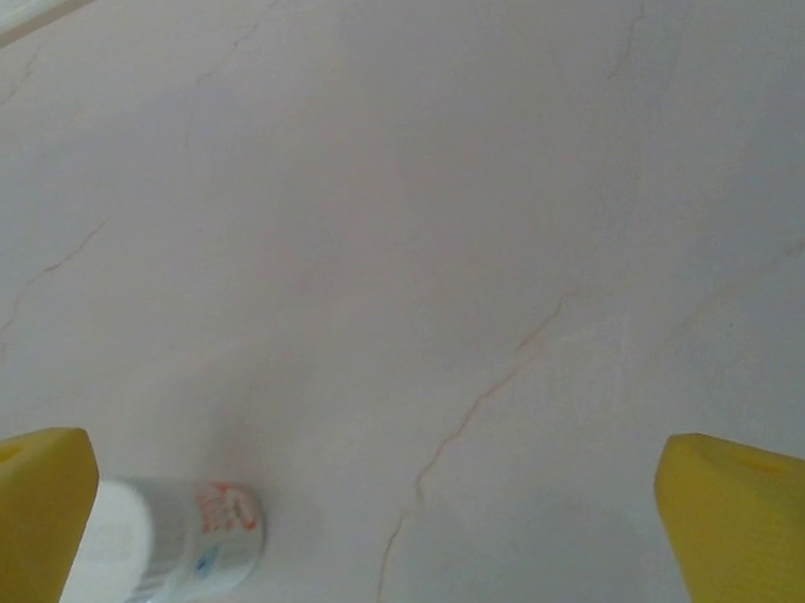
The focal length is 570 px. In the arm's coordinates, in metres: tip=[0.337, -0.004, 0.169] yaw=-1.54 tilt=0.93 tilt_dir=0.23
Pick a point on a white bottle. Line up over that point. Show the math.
White bottle: pixel (163, 541)
Spot straight below the gripper: (472, 498)
Offset right in the image ≈ -0.094 m
Offset up in the image ≈ -0.016 m
Image right, in the arm's axes = (cos(yaw), sin(yaw)) = (cos(-1.54), sin(-1.54)) = (0.031, -1.000)
Image up, in the arm's axes = (-sin(yaw), cos(yaw)) = (1.000, 0.031)
Move = offset right × image right + offset up × image up = -0.094 × (0.031, -1.000) + (-0.016) × (1.000, 0.031) = (-0.019, 0.094) m
New position = tip + move = (0.337, -0.004) + (-0.019, 0.094) = (0.318, 0.090) m
Distance to move = √((-0.019)² + 0.094²) = 0.096 m
Lined up to begin with (within 0.02 m)? 0.096 ≥ 0.02, so no
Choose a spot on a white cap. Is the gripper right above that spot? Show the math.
White cap: pixel (131, 546)
Spot straight below the gripper: (472, 498)
Offset right in the image ≈ -0.100 m
Offset up in the image ≈ -0.017 m
Image right, in the arm's axes = (cos(yaw), sin(yaw)) = (cos(-1.54), sin(-1.54)) = (0.031, -1.000)
Image up, in the arm's axes = (-sin(yaw), cos(yaw)) = (1.000, 0.031)
Move = offset right × image right + offset up × image up = -0.100 × (0.031, -1.000) + (-0.017) × (1.000, 0.031) = (-0.020, 0.099) m
New position = tip + move = (0.337, -0.004) + (-0.020, 0.099) = (0.317, 0.095) m
Distance to move = √((-0.020)² + 0.099²) = 0.101 m
Lined up (within 0.02 m)? 0.101 ≥ 0.02, so no
